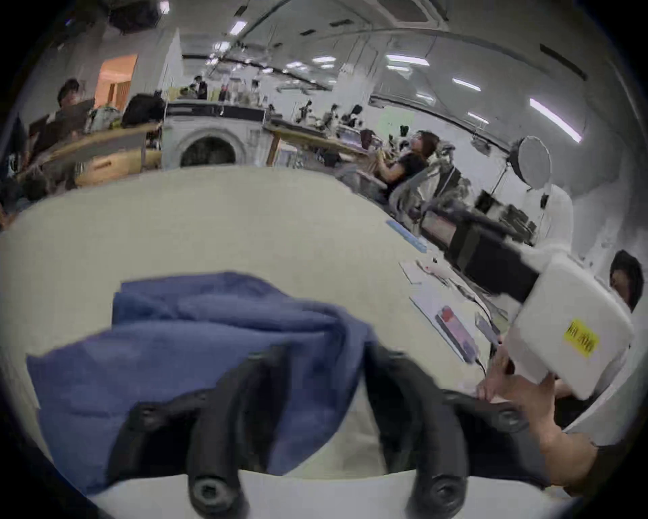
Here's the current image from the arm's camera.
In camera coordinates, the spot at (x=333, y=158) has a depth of 3.63 m.
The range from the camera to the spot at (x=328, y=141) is 1.23 m.
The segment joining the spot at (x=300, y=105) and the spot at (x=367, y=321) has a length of 7.25 m.
